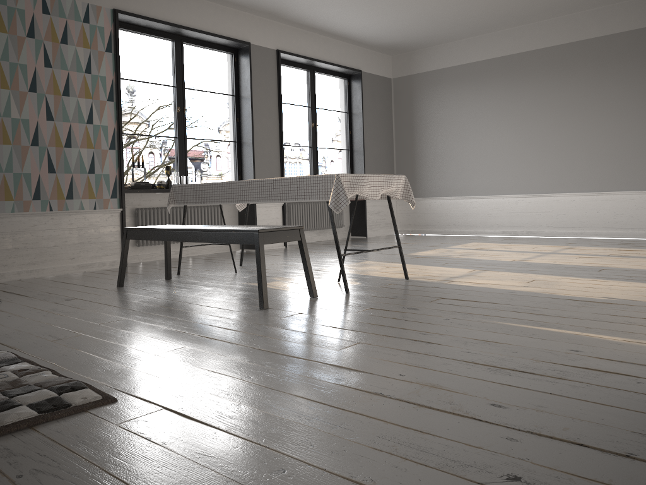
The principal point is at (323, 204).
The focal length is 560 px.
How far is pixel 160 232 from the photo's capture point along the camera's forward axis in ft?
13.0

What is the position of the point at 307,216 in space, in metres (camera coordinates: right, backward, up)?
(-0.22, -8.07, -0.18)

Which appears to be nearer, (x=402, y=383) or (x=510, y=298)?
(x=402, y=383)

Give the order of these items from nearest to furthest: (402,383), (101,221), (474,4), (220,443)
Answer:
(220,443)
(402,383)
(101,221)
(474,4)

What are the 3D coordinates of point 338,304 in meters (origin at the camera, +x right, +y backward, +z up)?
(0.09, -3.30, -0.59)

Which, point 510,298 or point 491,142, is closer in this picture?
point 510,298

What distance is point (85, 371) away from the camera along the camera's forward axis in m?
2.11

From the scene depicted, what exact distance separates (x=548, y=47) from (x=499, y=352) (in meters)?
6.63

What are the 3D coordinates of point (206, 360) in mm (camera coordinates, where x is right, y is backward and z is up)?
(-459, -2200, -616)

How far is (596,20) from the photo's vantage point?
730cm

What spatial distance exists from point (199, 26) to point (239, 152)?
159cm

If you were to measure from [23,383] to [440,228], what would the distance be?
7.57 meters

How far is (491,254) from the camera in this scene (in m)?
5.75

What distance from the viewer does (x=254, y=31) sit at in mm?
7118

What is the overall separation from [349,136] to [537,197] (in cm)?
295

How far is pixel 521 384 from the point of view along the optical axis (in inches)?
70.9

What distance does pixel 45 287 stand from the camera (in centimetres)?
439

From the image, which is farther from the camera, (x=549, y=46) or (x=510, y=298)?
(x=549, y=46)

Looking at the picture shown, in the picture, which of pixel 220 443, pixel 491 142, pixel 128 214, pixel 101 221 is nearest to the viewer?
pixel 220 443

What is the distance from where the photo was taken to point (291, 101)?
5176cm

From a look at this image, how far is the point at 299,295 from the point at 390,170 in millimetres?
5949

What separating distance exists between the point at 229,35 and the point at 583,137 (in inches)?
189

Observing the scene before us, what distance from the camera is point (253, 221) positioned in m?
7.04
